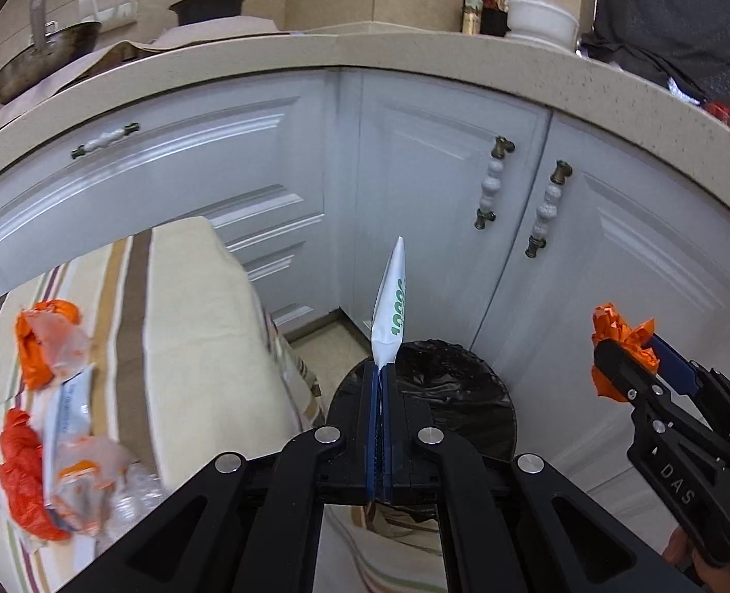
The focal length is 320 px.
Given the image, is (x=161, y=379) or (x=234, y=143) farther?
(x=234, y=143)

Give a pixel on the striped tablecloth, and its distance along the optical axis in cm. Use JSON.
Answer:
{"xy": [185, 312], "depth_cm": 22.9}

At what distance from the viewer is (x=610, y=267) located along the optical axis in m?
0.261

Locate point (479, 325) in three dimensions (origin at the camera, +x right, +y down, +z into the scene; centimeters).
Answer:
(17.7, 4.5, 47.1)

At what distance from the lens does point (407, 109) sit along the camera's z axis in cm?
40.8

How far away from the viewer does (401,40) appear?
0.322 meters

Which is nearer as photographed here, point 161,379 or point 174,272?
point 161,379

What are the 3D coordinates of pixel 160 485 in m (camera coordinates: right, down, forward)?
(-0.119, 0.107, 0.130)

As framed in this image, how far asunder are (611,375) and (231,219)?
1.970 feet

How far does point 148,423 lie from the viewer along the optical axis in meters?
0.157

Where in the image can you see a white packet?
(69, 416)

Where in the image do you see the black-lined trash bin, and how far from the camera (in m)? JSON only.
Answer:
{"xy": [457, 390], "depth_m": 0.496}

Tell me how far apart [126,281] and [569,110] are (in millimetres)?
455

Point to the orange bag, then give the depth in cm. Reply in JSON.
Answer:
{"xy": [624, 339], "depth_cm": 13.1}

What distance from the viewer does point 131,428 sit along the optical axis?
0.152 m

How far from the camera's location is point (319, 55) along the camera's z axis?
0.420 m

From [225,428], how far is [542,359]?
0.395 meters

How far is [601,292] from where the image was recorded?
28.0cm

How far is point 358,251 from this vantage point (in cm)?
69.8

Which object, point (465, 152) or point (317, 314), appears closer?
point (465, 152)

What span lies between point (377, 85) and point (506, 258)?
0.340 meters
